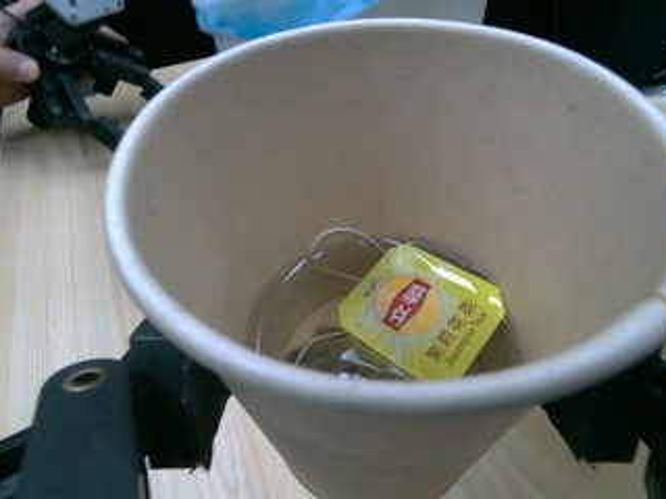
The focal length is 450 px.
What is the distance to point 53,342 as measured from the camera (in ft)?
0.890

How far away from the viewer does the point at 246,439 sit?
0.225m

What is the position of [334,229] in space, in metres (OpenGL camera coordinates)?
(0.000, 0.005, -0.113)

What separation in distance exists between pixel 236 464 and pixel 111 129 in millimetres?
304

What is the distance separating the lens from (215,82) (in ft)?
0.257

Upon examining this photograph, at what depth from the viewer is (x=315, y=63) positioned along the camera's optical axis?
0.288 ft

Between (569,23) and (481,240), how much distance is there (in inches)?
73.69

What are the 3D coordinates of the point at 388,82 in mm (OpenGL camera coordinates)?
(11, 34, -91)

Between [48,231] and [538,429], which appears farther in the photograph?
[48,231]

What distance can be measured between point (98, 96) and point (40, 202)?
18.8 cm

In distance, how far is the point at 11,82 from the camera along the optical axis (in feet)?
1.302

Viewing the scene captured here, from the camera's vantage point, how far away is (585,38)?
5.241ft

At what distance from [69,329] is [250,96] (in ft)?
0.835

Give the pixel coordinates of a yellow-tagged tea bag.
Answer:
[417, 317]

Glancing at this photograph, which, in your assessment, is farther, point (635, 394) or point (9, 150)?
point (9, 150)

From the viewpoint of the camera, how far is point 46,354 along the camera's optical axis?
0.265 m

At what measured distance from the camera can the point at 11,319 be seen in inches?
11.25
